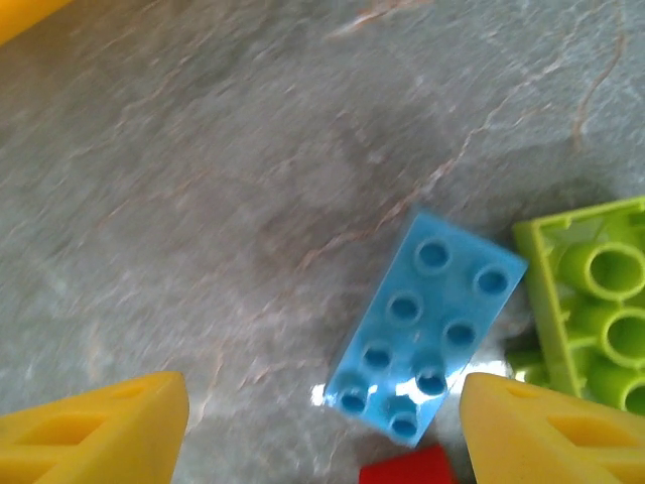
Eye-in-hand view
Input: Making a two-panel strip of the light blue brick at pixel (x=428, y=323) and the lime brick at pixel (x=595, y=303) arranged as they are in the photo, which panel goes on the left, the light blue brick at pixel (x=428, y=323) or the lime brick at pixel (x=595, y=303)?
Output: The light blue brick.
Input: Ranking the objects by how close they appear to the image's bottom edge, closest first, does the red brick at pixel (x=408, y=469) rank above the light blue brick at pixel (x=428, y=323)?
Output: Yes.
Input: Turn this photo 90° to the right: does the light blue brick at pixel (x=428, y=323) end up below or above the lime brick at pixel (x=595, y=303)?
Output: Above.
